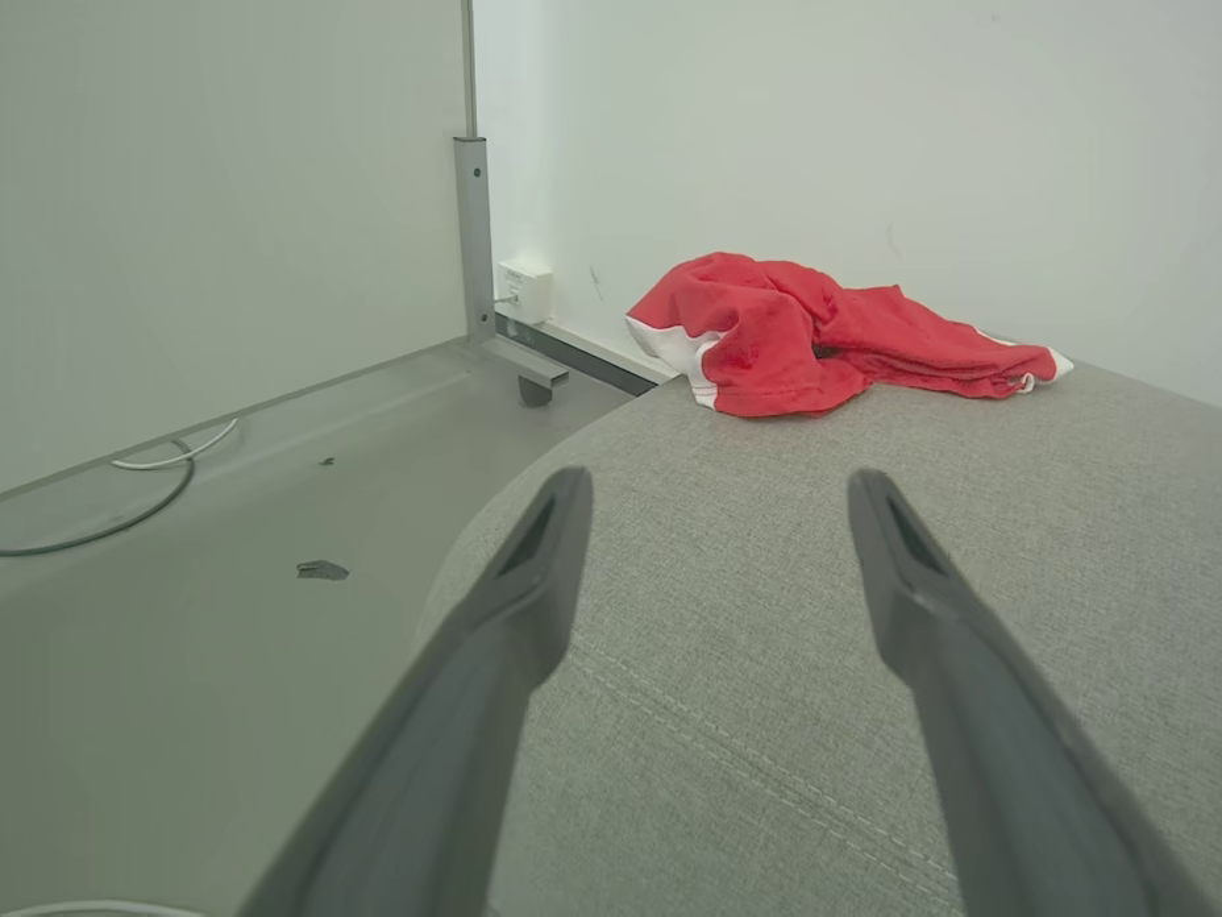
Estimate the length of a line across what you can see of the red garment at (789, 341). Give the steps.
True size ≈ 29.8 cm
Edges: (627, 319), (1054, 379)
Size in pixels = √((1054 − 627)² + (379 − 319)²) = 431 px
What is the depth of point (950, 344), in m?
0.43
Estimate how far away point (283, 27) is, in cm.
66.9
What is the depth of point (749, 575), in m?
0.29
